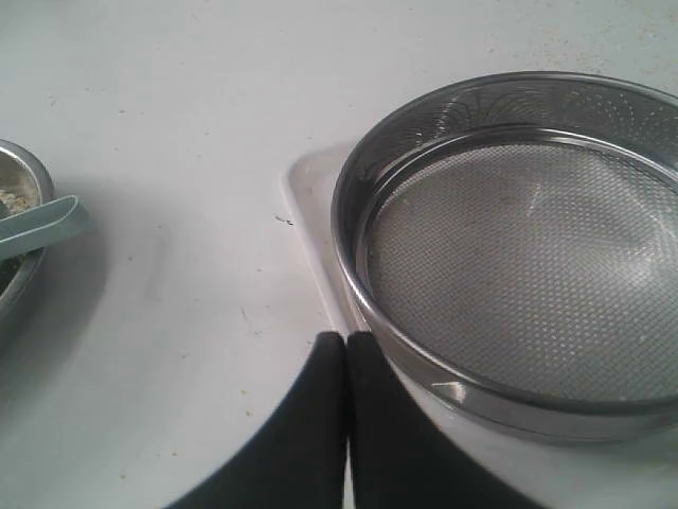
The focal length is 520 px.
Measured at the fingertips, my distance to the steel bowl near (41, 181) is 25.3 cm.
Distance from the fingertips to the pale green handle near (42, 225): 20.3 cm.
Measured left/right from the fingertips, the white tray near (309, 203) sits 1.9 cm left.
In the gripper's forward direction, the gap from the tips to the sieve near (519, 239) measures 17.5 cm.
